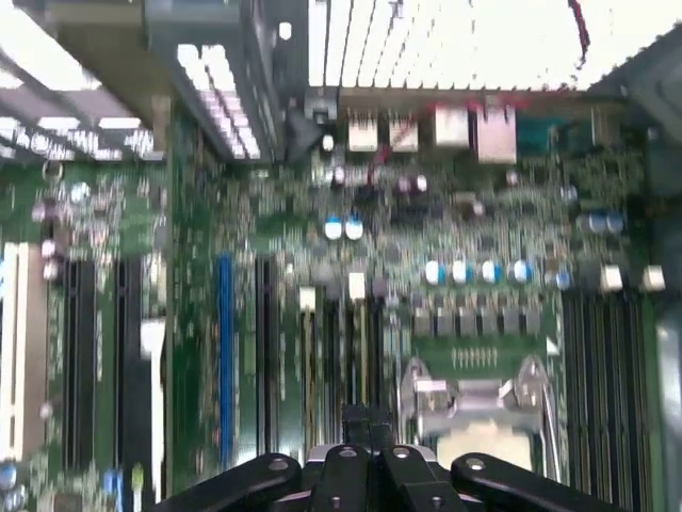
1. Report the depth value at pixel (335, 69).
approx. 14.9 cm
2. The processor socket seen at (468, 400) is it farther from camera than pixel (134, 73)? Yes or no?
yes
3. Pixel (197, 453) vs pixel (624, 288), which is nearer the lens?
pixel (197, 453)
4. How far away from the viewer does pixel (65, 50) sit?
approx. 9.9 cm
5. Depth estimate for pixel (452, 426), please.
approx. 18.8 cm
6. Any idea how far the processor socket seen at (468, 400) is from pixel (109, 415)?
approx. 16.0 cm
